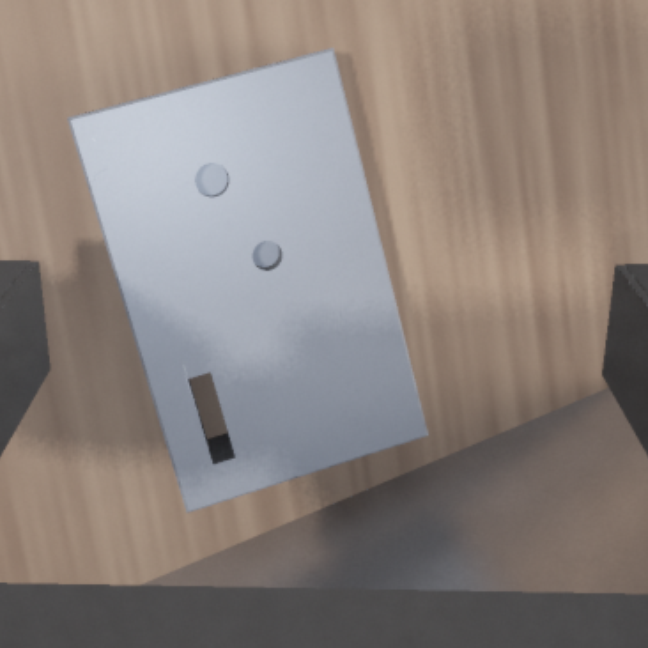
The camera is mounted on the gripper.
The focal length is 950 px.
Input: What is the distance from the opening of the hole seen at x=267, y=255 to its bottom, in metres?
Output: Approximately 0.004 m
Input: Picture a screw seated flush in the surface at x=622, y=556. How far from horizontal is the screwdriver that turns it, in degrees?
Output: Approximately 0 deg
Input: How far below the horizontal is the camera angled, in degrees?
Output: Approximately 72 deg
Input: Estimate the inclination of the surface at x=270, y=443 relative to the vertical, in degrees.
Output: Approximately 90 deg
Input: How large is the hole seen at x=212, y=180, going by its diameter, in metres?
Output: Approximately 0.006 m
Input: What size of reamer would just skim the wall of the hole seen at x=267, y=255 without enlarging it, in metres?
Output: Approximately 0.005 m
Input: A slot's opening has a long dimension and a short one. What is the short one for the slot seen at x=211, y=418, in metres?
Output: Approximately 0.004 m
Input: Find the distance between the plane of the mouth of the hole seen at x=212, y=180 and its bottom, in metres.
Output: Approximately 0.003 m
